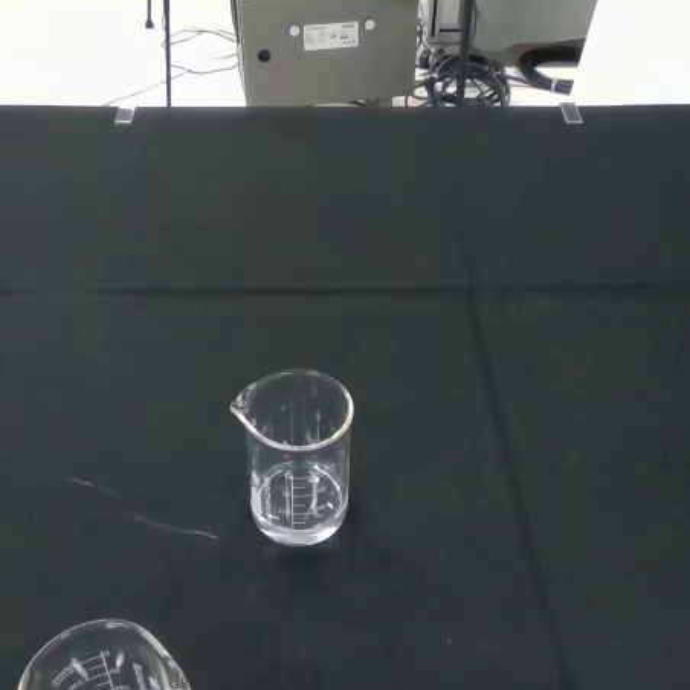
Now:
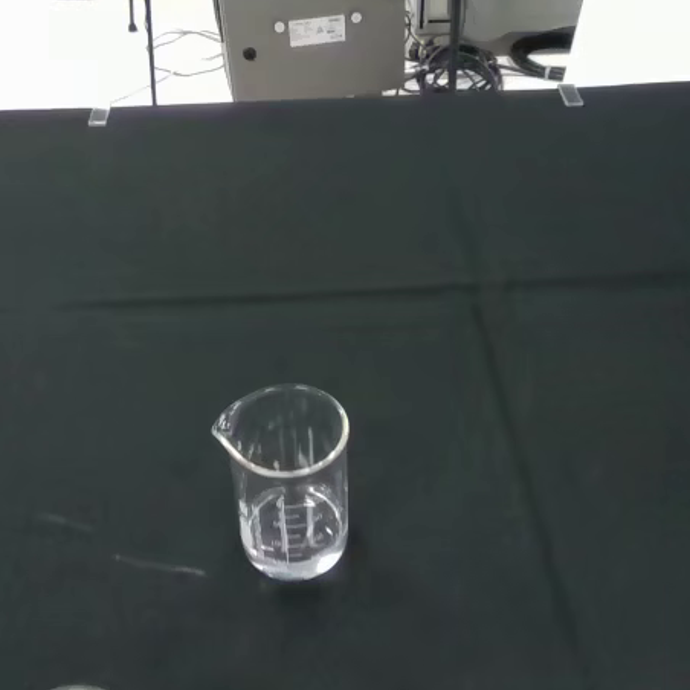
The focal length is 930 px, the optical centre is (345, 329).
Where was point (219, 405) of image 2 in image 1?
[234, 386]
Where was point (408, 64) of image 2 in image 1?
[418, 72]
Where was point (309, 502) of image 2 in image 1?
[313, 477]
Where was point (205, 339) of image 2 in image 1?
[221, 327]
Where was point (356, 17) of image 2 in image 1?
[369, 24]
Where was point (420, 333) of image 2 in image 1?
[420, 329]
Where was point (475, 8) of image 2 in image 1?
[485, 20]
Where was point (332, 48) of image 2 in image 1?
[344, 53]
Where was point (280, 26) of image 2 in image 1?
[295, 30]
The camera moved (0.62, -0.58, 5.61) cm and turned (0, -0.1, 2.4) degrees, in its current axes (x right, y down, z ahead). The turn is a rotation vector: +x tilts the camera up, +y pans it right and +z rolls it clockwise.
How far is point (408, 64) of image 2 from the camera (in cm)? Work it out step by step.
Match in image 1: (418, 72)
Lens distortion: small
With the camera's turn undone = (418, 72) rotated by (0, 0.1, -2.4) degrees = (409, 69)
Disparity in y = 69 − 64 = 5 px, too small to triangulate
Depth by eye ≈ 237.7 cm
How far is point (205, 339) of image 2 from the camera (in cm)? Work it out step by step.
Match in image 1: (221, 327)
Lens distortion: small
With the camera's turn undone = (221, 327) rotated by (0, 0.1, -2.4) degrees = (223, 332)
Disparity in x = 223 − 205 = 18 px
Pixels from centre = 223 − 345 = -122 px
Depth = (focal length × move right − pixels from centre × move ahead) / disparity = (930 × 0.62 − (-122) × 5.61) / 18 = (576.6 − (-684.42)) / 18 = 1261.02 / 18 = 70.1 cm
